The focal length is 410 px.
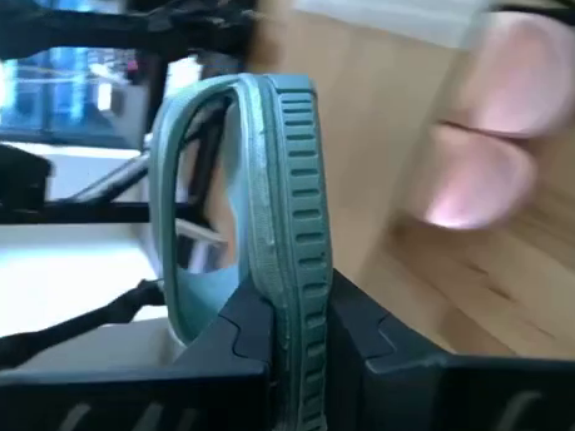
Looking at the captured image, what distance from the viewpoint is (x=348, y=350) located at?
2.87 inches

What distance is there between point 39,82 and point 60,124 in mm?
344

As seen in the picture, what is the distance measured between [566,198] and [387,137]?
0.546 ft

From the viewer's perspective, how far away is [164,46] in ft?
2.16

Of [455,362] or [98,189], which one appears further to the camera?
[98,189]

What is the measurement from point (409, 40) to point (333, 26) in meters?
0.08

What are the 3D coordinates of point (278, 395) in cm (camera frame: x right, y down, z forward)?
(-0.2, 3.6, 8.3)

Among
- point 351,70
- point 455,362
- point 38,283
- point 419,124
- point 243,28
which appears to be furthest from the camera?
point 38,283

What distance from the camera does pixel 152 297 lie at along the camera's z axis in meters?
0.94

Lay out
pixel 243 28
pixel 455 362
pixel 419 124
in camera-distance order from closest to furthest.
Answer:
1. pixel 455 362
2. pixel 419 124
3. pixel 243 28

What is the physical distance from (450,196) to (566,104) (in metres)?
0.11

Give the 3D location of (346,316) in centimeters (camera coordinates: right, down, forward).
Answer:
(1.1, 1.9, 7.8)

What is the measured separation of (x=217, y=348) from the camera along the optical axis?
63 mm

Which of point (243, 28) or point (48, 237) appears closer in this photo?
point (243, 28)

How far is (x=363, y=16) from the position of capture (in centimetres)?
32.5

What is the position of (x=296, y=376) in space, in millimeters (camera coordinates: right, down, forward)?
(2, 33, 84)

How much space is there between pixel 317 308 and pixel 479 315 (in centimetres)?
37.9

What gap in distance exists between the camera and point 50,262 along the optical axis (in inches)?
114.19

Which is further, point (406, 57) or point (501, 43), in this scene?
point (501, 43)

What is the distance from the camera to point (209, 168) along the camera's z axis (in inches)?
33.03

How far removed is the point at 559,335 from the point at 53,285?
3.16 meters

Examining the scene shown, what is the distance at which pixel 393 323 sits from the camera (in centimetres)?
7.5

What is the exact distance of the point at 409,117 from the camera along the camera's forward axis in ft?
0.96
